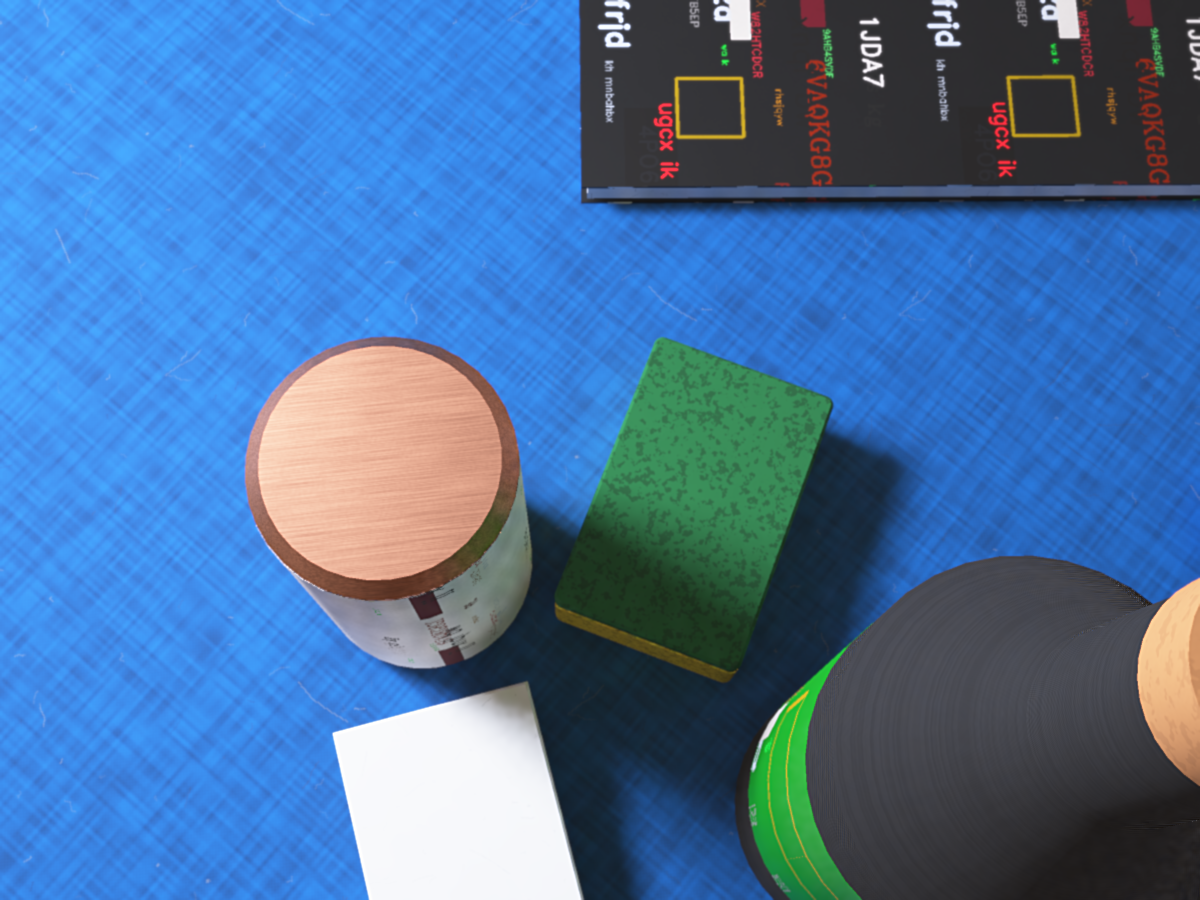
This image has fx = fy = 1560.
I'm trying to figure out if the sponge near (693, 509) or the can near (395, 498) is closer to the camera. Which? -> the can
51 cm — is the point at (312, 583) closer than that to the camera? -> yes
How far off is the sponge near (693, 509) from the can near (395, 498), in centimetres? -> 12.2 cm
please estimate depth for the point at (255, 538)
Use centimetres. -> 49.0 cm
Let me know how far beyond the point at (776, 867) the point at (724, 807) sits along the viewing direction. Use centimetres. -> 6.2 cm
